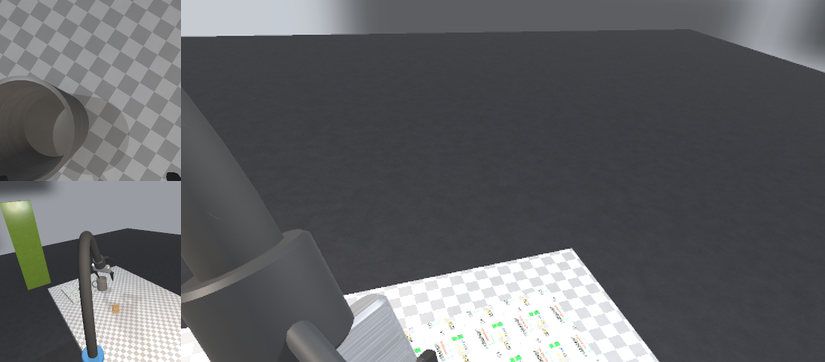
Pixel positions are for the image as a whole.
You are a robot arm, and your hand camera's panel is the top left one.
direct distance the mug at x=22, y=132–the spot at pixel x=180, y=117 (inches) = 7
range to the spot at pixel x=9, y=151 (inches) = 7
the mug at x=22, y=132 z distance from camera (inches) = 8
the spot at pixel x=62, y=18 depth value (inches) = 9
